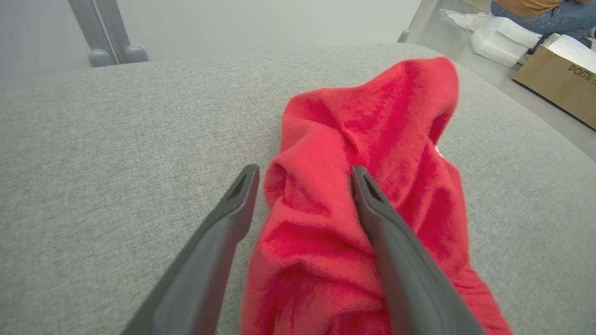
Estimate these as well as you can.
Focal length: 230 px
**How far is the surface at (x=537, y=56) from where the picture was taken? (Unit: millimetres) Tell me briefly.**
Maybe 1257 millimetres.

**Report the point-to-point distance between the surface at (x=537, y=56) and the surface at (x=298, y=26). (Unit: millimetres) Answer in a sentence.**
My estimate is 1543 millimetres.

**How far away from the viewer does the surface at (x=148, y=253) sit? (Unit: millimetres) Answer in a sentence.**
That's 115 millimetres.

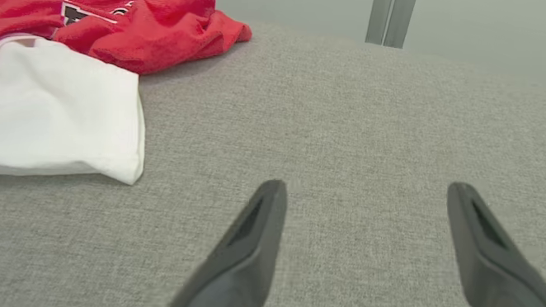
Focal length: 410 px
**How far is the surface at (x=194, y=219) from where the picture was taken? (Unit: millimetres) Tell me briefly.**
Maybe 209 millimetres.

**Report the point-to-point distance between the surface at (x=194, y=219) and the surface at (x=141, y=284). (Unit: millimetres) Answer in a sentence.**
My estimate is 39 millimetres.

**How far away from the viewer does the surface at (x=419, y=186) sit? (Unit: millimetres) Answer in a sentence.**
That's 232 millimetres.

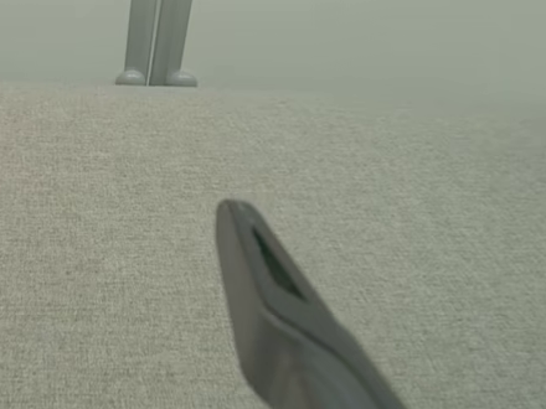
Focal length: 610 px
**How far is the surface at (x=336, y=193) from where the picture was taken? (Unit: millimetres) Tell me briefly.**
Maybe 350 millimetres.

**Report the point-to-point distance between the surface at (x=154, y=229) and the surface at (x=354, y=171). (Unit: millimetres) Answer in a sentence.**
My estimate is 136 millimetres.

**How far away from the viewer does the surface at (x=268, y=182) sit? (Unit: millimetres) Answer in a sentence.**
That's 346 millimetres.

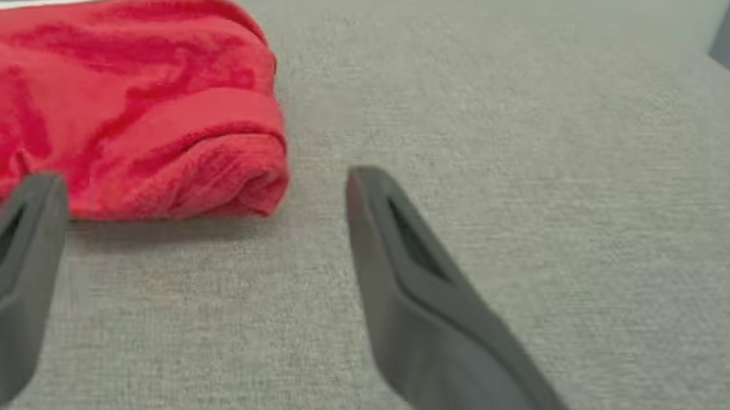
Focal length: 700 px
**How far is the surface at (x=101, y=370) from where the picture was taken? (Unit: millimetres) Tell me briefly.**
Maybe 210 millimetres.

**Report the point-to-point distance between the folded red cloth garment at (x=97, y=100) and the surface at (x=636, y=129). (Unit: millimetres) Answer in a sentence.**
My estimate is 248 millimetres.

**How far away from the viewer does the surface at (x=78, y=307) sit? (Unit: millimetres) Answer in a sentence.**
That's 224 millimetres.

